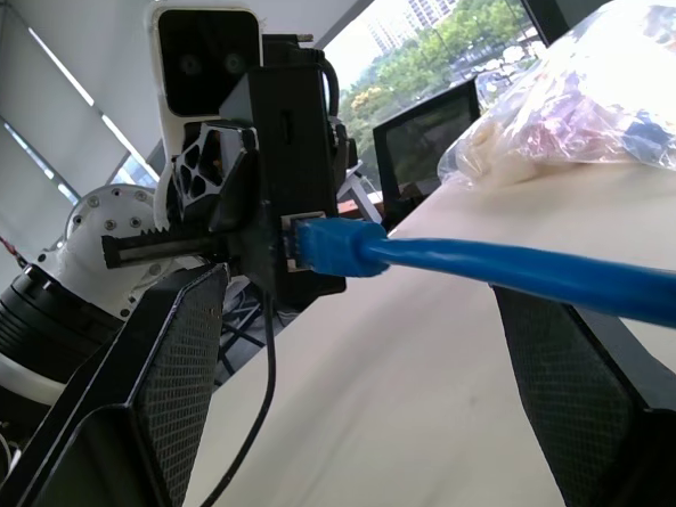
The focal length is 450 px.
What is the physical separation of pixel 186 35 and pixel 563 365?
16.7 centimetres

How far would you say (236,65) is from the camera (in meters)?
0.17

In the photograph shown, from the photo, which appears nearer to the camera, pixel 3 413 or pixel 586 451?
pixel 586 451

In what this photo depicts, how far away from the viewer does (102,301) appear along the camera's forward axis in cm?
20.5

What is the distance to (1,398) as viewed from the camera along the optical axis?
0.652ft

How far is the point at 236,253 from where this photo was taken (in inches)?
6.09

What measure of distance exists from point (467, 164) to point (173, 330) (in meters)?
0.51

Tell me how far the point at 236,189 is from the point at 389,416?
238mm

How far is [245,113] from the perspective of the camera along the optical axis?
116mm

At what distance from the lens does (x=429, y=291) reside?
16.81 inches

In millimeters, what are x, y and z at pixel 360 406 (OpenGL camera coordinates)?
(17, -118, -345)

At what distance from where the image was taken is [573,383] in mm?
71

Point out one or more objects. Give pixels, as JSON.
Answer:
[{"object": "blue Ethernet cable", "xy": [514, 269]}]

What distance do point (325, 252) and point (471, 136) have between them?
504 millimetres

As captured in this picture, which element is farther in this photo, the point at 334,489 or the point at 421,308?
the point at 421,308

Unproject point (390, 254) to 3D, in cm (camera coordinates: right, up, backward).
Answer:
(0.9, 0.0, -7.8)

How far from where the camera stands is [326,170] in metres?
0.12

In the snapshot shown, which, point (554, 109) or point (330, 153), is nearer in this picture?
point (330, 153)
